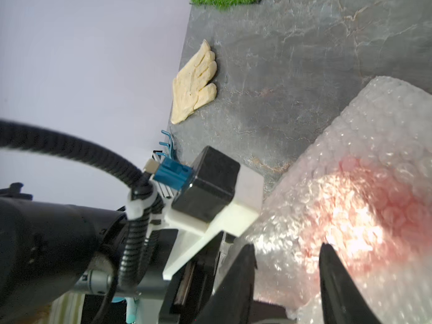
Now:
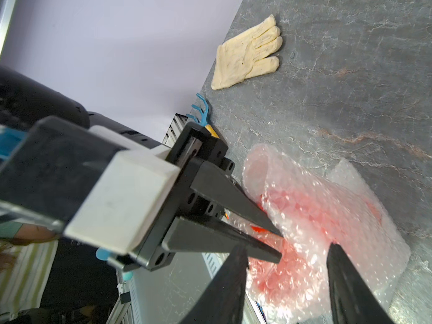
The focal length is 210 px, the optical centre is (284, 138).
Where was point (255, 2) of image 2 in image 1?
[195, 27]
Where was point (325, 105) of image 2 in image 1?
[254, 131]
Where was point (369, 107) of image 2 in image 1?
[289, 130]
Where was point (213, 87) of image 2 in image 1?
[173, 121]
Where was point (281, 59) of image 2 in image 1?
[218, 85]
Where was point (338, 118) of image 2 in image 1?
[266, 145]
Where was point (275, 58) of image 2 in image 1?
[212, 85]
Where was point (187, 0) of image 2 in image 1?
[132, 42]
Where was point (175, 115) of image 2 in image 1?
[153, 152]
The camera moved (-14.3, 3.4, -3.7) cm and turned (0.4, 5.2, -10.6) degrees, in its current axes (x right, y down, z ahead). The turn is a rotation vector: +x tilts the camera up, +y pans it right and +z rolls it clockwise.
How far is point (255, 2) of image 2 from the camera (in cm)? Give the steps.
In image 1: (195, 27)
Lens distortion: small, but non-square pixels can throw off triangulation
Estimated depth ~ 54.7 cm
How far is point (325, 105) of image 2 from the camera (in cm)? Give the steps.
In image 1: (254, 131)
Lens distortion: small
Corrected for the turn = (254, 131) rotated by (-0.4, -5.2, 10.6) degrees = (236, 125)
Shift in x = 236 - 325 = -89 px
Pixels from centre = 236 - 284 = -48 px
Depth = (focal length * move right - pixels from centre * move ahead) / shift = (210 * (-14.3) - (-48) * (-3.7)) / (-89) = (-3003 - 177.6) / (-89) = -3180.6 / (-89) = 35.7 cm
